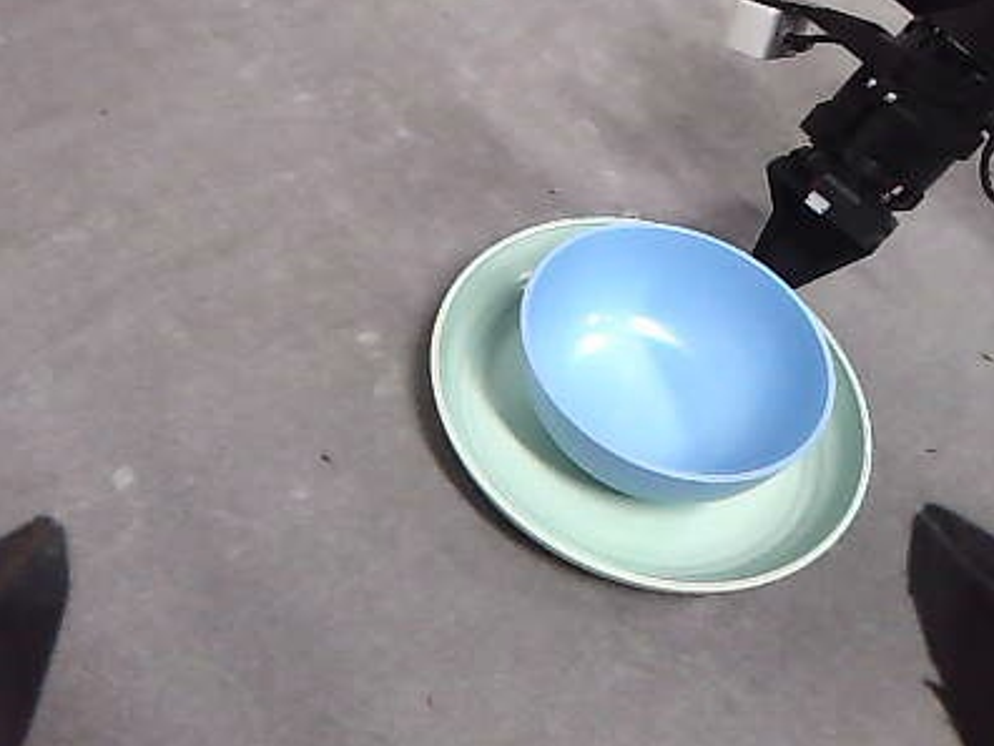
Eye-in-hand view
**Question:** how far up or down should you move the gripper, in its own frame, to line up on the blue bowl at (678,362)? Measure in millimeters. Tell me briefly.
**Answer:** You'd move 157 mm down.

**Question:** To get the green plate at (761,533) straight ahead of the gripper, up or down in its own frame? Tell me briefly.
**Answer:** Move down.

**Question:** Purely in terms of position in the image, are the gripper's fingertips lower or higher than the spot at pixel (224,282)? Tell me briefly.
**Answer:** The gripper's fingertips are lower in the image.

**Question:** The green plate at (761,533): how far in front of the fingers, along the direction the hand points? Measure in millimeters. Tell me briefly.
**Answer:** Looks like 313 mm.

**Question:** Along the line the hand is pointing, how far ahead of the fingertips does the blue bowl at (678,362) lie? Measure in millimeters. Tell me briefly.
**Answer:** I'd say 380 mm.

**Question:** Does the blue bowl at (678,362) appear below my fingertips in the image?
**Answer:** No.

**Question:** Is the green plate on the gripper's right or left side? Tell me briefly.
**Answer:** My answer: right.

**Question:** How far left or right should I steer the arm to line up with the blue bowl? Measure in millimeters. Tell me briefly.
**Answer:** Around 86 mm right.

